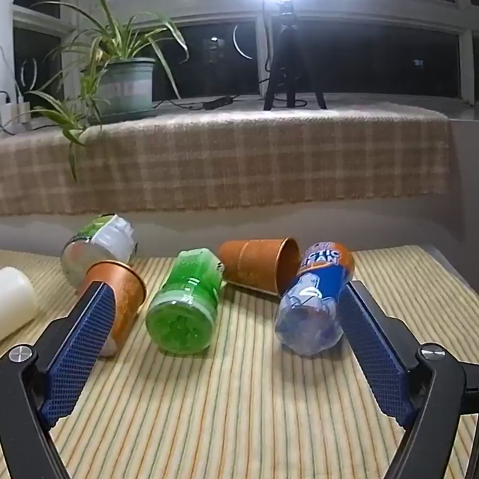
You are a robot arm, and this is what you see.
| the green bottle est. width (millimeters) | 59 |
